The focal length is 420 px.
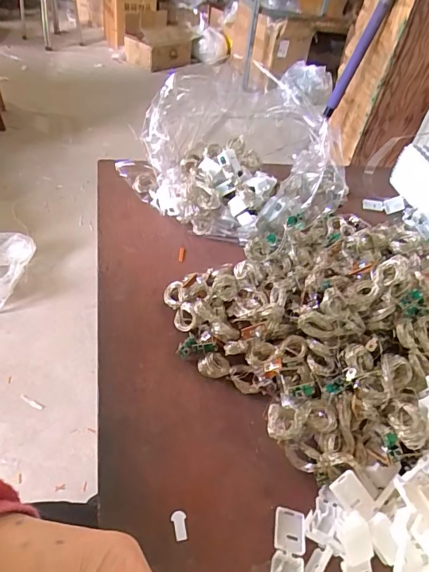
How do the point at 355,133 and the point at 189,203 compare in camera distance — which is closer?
the point at 189,203

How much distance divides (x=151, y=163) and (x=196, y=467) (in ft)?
1.206

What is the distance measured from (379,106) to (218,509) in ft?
3.857

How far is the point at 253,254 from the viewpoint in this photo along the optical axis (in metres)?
0.427

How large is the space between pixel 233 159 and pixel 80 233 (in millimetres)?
1176

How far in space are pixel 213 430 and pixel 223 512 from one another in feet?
0.194

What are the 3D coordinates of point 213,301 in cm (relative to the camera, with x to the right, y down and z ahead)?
(-0.1, 1.5, 41.1)

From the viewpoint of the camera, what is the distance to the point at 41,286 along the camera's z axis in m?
1.412

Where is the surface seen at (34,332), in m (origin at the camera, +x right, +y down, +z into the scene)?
(-0.527, 0.135, 1.220)

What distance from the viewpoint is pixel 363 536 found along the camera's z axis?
0.252 meters

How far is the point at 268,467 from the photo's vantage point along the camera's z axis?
1.028 feet

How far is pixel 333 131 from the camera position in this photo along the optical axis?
42.7 centimetres

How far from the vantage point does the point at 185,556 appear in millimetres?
267

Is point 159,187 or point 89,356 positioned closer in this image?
point 159,187

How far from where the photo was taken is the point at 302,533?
0.279 meters

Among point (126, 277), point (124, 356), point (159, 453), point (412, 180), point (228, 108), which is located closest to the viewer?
point (159, 453)

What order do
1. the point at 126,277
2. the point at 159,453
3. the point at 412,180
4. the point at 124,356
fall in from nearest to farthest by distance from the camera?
the point at 159,453
the point at 124,356
the point at 126,277
the point at 412,180

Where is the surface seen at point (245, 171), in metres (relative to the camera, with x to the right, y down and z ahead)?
(0.037, -0.135, 0.490)

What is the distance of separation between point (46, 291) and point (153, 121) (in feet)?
3.603

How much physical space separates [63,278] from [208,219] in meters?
1.082

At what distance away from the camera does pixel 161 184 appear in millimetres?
513

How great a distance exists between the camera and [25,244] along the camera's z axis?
136.6 cm

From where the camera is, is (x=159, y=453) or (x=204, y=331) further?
(x=204, y=331)
